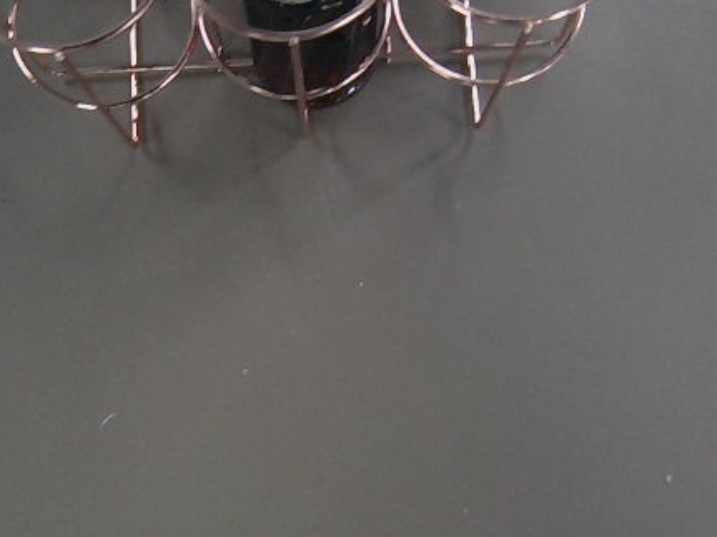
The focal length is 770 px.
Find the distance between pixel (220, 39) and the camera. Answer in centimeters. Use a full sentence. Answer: Relative to the camera, pixel (220, 39) sits at a depth of 40.8 cm.
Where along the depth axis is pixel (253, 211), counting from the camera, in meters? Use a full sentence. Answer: The depth of pixel (253, 211) is 0.396 m.
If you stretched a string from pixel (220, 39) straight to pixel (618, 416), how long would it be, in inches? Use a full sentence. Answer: distance from pixel (220, 39) to pixel (618, 416) is roughly 11.0 in
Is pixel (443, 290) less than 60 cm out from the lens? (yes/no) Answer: Yes.
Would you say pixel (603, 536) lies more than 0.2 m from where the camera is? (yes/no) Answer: Yes.
